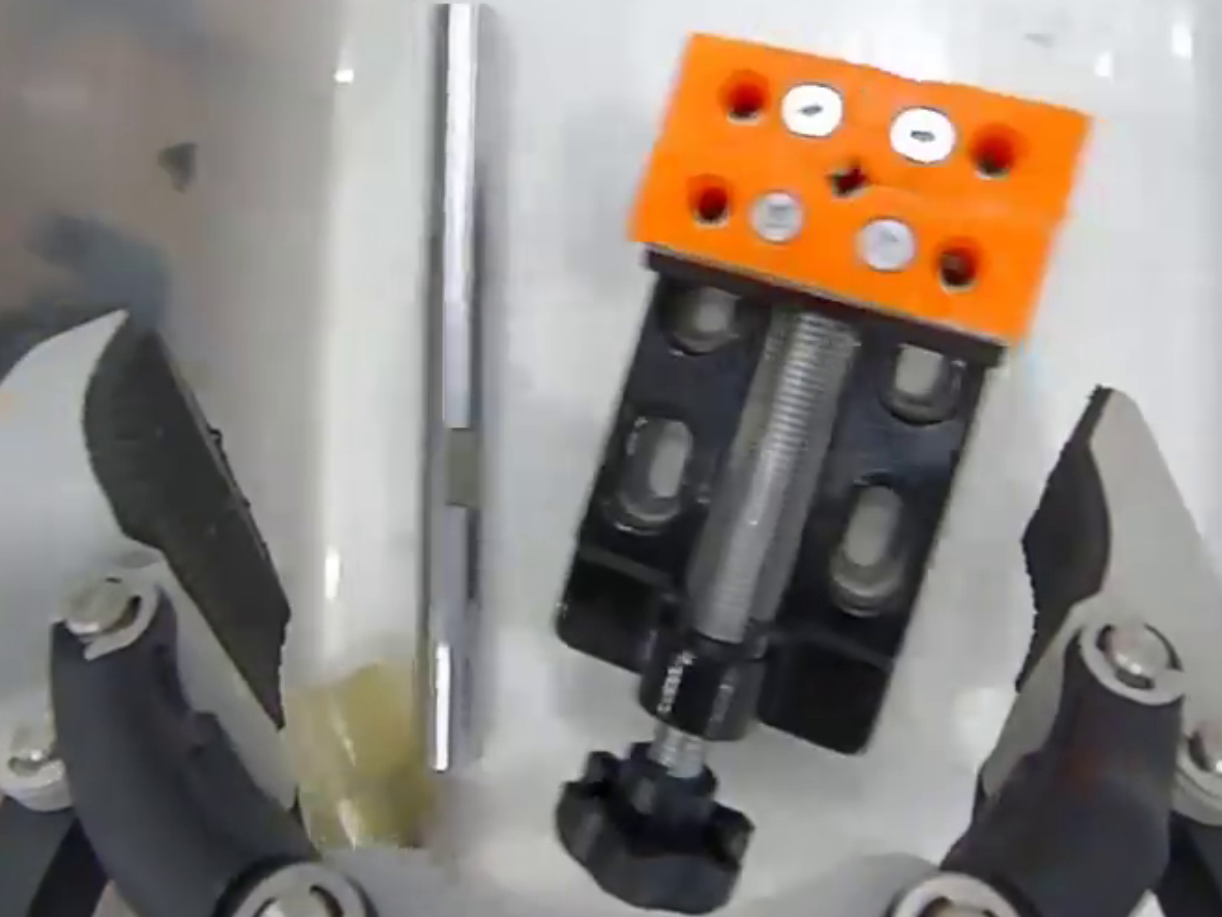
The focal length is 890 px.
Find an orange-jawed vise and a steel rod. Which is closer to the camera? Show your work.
Orange-jawed vise: at (850, 194), depth ≈ 11.9 cm
Steel rod: at (454, 393), depth ≈ 17.8 cm
Comparison: 11.9 < 17.8
Answer: orange-jawed vise
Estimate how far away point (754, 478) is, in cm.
12.1
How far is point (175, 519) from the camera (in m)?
0.095
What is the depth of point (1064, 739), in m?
0.075
